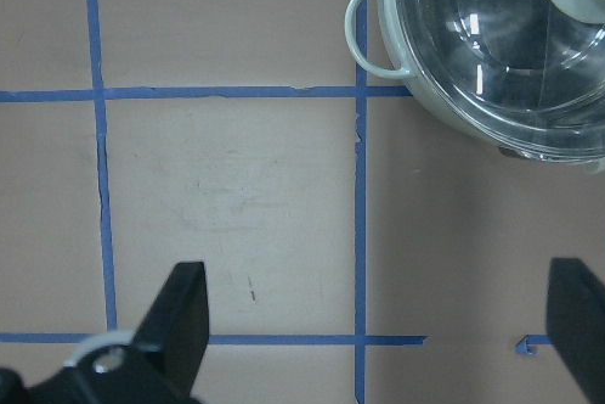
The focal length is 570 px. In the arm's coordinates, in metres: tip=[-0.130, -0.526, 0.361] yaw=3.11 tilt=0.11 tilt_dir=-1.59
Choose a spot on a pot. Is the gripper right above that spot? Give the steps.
Pot: at (583, 52)
Going straight down, the gripper lands at: (357, 139)
Offset right in the image ≈ 0.180 m
Offset up in the image ≈ 0.073 m
Image right, in the arm's axes = (cos(yaw), sin(yaw)) = (cos(3.11), sin(3.11)) = (-1.000, 0.032)
Image up, in the arm's axes = (-sin(yaw), cos(yaw)) = (-0.032, -1.000)
Move = offset right · image right + offset up · image up = 0.180 · (-1.000, 0.032) + 0.073 · (-0.032, -1.000) = (-0.182, -0.067) m
Target = tip + move = (-0.130, -0.526) + (-0.182, -0.067) = (-0.312, -0.593) m
Distance to move = √((-0.182)² + (-0.067)²) = 0.194 m
Lined up (within 0.02 m)? 0.194 ≥ 0.02, so no
